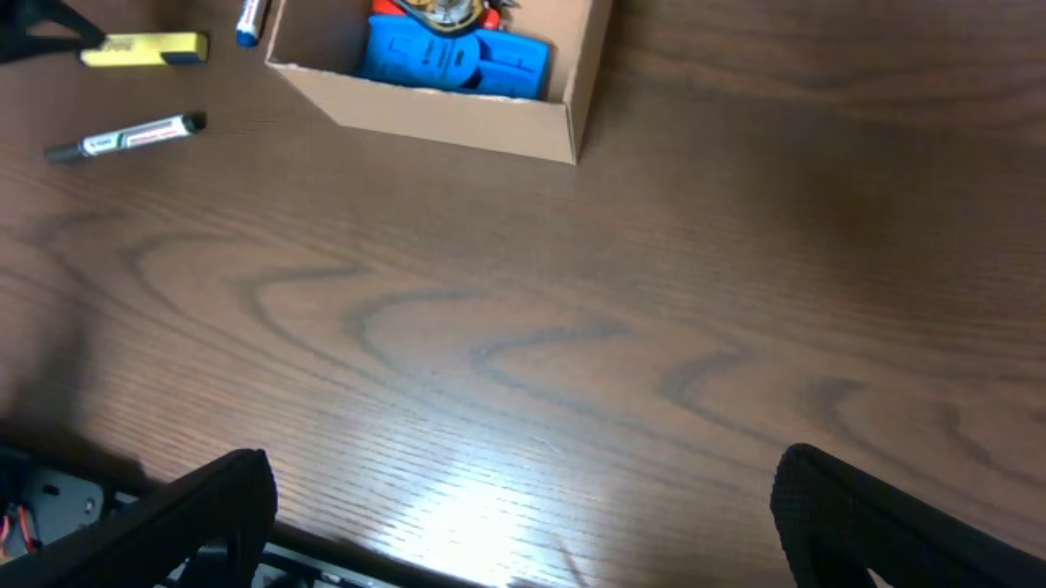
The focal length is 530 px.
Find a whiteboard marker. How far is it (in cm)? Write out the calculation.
Position in the image: (183, 124)
Endpoints: (47, 156), (204, 121)
Apparent size = sqrt((204 - 47)^2 + (156 - 121)^2) = 161 px
Real size ≈ 14.0 cm
Distance from the camera = focal length * real size / apparent size = 530 * 14.0 / 161 = 46.1 cm
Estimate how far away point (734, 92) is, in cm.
37.8
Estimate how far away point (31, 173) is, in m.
0.456
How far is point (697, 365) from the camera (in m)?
0.362
